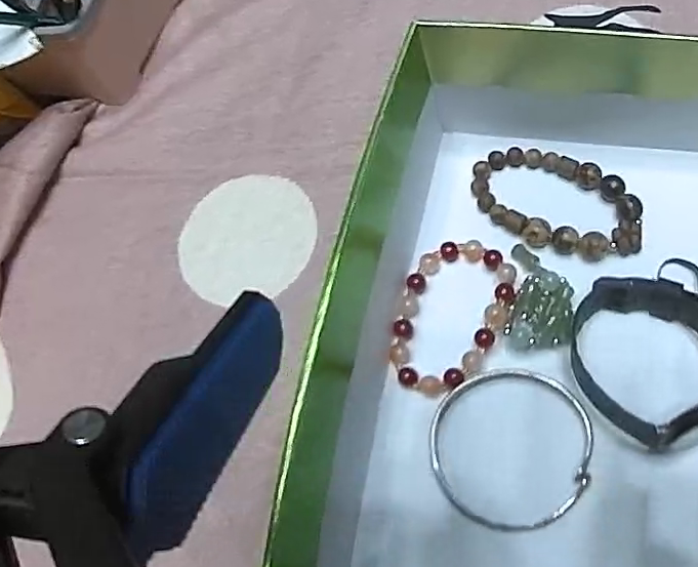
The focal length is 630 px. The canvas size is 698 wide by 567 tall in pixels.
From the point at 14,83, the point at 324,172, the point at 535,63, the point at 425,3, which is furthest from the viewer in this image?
the point at 14,83

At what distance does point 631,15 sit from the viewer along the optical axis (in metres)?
0.285

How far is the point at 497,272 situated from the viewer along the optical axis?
244 millimetres

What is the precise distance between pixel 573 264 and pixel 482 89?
82mm

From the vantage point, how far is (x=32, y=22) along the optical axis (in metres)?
0.309

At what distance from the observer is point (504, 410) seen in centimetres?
23.0

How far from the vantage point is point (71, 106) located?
1.158ft

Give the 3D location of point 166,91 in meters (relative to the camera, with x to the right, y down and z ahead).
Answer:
(-0.113, -0.105, 0.353)

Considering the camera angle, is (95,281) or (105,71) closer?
(95,281)

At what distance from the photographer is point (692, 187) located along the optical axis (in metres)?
0.238

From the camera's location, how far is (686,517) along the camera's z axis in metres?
0.195

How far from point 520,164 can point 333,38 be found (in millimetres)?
138

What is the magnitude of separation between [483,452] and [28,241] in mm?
271

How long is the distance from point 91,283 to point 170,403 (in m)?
0.247

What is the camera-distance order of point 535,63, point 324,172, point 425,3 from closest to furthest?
point 535,63 → point 324,172 → point 425,3

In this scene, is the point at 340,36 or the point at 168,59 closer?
the point at 340,36

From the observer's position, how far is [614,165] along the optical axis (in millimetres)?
253

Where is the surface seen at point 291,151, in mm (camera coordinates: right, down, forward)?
(-29, -64, 310)

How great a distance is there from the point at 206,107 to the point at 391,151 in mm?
158

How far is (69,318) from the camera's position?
1.009ft

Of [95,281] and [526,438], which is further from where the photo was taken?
[95,281]

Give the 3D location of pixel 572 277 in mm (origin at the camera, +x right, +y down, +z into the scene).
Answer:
(89, -1, 242)

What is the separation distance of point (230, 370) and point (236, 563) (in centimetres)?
17.3
